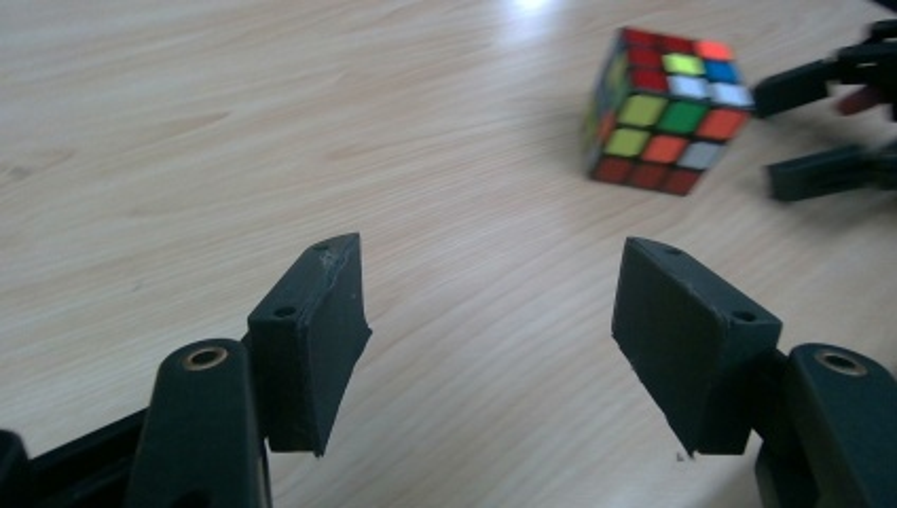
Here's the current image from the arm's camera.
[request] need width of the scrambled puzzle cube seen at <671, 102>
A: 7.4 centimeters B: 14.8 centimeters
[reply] A
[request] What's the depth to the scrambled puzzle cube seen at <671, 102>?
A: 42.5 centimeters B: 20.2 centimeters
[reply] B
